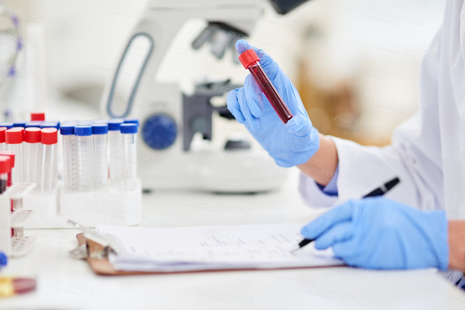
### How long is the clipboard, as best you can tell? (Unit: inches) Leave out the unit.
10.7

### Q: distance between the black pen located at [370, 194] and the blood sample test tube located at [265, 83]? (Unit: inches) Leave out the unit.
7.4

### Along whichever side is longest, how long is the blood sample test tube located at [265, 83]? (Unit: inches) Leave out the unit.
3.7

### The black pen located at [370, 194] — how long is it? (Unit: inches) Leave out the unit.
6.3

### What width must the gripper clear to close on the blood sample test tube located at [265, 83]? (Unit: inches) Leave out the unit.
0.5

